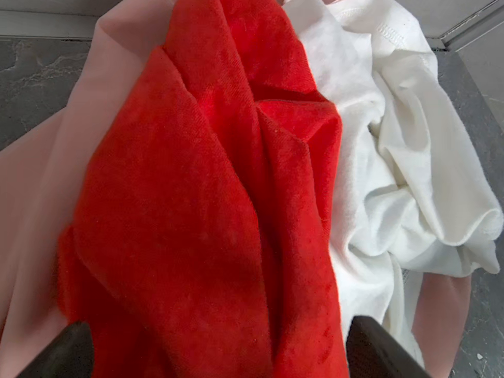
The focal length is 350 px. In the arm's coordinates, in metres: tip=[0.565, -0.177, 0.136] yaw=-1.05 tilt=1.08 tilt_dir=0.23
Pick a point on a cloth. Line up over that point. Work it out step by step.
Cloth: pixel (200, 285)
Spot straight below the gripper: (220, 347)
Error right in the picture ≈ -0.008 m
Error up in the picture ≈ 0.014 m
Picture right, in the arm's axes = (cos(yaw), sin(yaw)) = (cos(-1.05), sin(-1.05)) = (0.498, -0.867)
Picture up, in the arm's axes = (-sin(yaw), cos(yaw)) = (0.867, 0.498)
Move = error right * picture right + error up * picture up = -0.008 * (0.498, -0.867) + 0.014 * (0.867, 0.498) = (0.008, 0.014) m
Goal = tip + move = (0.565, -0.177) + (0.008, 0.014) = (0.573, -0.163) m
Length of the move = sqrt(0.008^2 + 0.014^2) = 0.016 m
Lined up before moving (within 0.02 m)? 0.016 < 0.02, so yes
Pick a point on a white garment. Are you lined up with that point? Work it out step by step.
White garment: pixel (417, 214)
Spot straight below the gripper: (220, 347)
Error right in the picture ≈ 0.127 m
Error up in the picture ≈ 0.061 m
Picture right, in the arm's axes = (cos(yaw), sin(yaw)) = (cos(-1.05), sin(-1.05)) = (0.498, -0.867)
Picture up, in the arm's axes = (-sin(yaw), cos(yaw)) = (0.867, 0.498)
Move = error right * picture right + error up * picture up = 0.127 * (0.498, -0.867) + 0.061 * (0.867, 0.498) = (0.116, -0.080) m
Goal = tip + move = (0.565, -0.177) + (0.116, -0.080) = (0.681, -0.257) m
Length of the move = sqrt(0.116^2 + (-0.080)^2) = 0.141 m
Lined up (within 0.02 m)? 0.141 >= 0.02, so no
